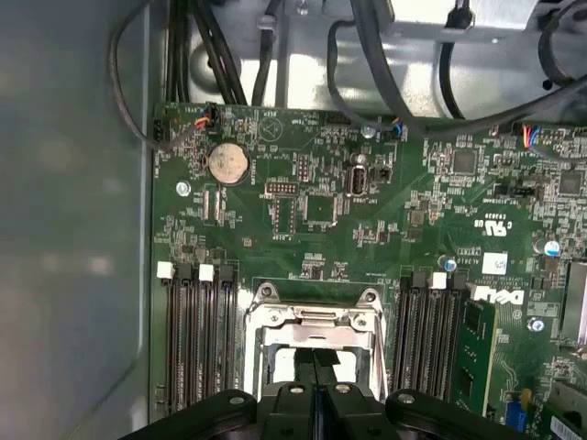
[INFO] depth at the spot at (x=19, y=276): 0.10 m
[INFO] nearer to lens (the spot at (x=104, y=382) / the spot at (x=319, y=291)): the spot at (x=104, y=382)
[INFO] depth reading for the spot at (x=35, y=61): 0.10 m
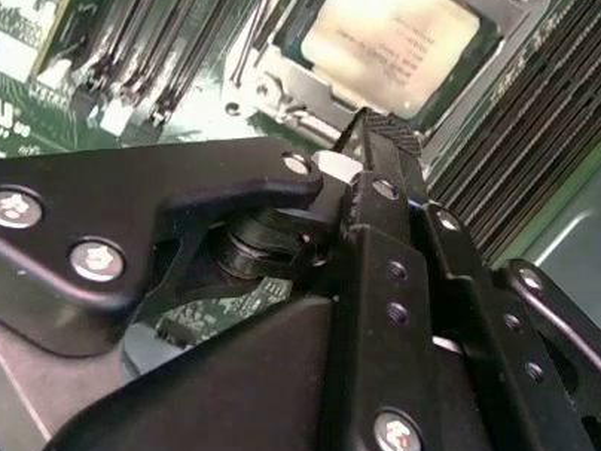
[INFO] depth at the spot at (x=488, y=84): 0.18 m
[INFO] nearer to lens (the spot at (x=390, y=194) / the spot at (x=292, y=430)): the spot at (x=292, y=430)
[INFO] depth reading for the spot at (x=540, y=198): 0.21 m
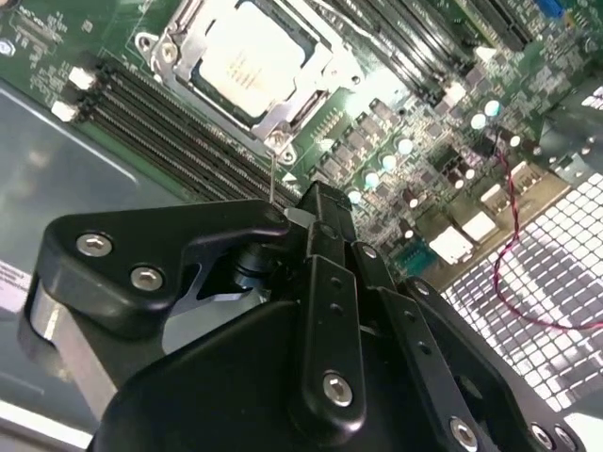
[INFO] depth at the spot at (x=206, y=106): 0.20 m
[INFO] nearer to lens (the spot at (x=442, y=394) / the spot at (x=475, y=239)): the spot at (x=442, y=394)
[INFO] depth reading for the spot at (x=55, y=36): 0.19 m
